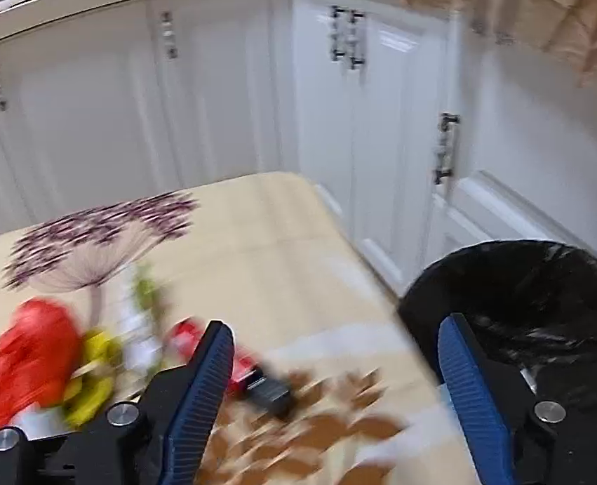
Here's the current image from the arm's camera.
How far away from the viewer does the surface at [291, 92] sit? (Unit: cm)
111.5
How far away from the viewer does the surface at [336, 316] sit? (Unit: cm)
24.2
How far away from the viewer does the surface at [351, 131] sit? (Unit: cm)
89.5
